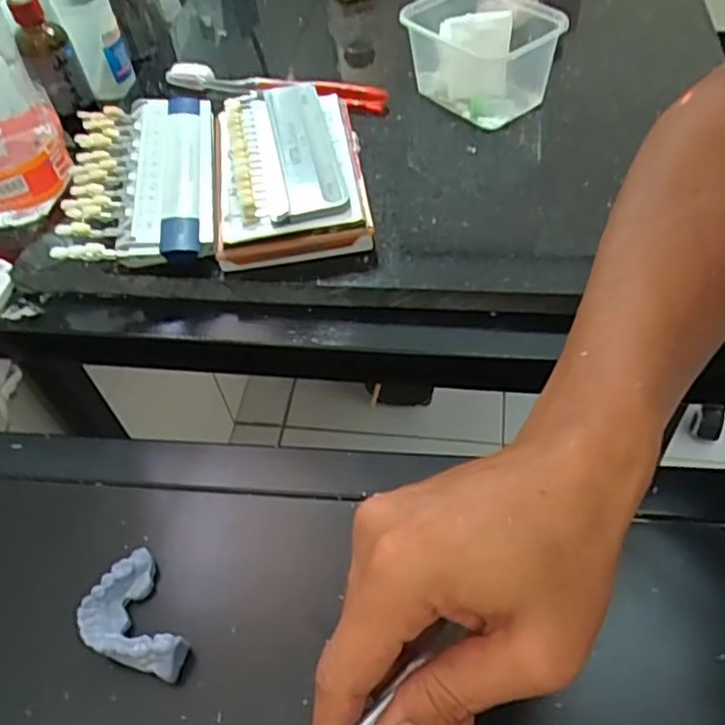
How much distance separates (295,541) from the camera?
378mm

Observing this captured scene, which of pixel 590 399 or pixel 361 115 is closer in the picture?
pixel 590 399

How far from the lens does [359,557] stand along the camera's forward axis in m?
0.244

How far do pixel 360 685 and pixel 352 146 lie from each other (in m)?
0.345

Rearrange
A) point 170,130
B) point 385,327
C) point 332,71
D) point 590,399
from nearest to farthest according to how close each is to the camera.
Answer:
point 590,399 < point 385,327 < point 170,130 < point 332,71

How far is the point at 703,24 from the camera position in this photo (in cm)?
59.0

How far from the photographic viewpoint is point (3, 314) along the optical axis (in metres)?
0.430

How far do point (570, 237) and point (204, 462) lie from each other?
0.259m

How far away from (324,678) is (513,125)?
0.396 metres

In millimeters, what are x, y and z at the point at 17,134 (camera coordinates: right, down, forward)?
(-234, -154, 453)

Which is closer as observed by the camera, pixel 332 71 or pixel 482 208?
pixel 482 208

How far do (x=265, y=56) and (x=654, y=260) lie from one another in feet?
3.030

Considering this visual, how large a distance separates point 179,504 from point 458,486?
0.664ft

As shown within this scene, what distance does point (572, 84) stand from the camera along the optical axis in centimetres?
51.1

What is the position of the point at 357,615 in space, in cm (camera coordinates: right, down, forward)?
(-0.2, 8.5, 22.7)

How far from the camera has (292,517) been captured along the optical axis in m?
0.385

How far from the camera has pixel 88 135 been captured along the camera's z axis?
18.60 inches

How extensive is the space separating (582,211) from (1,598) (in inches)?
16.02

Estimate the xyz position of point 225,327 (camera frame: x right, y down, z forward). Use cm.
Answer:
(-8.9, -2.2, 43.5)

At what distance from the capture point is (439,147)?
476mm

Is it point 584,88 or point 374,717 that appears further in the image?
point 584,88

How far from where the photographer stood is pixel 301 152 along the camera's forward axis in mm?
436

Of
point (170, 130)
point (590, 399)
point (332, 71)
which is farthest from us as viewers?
point (332, 71)
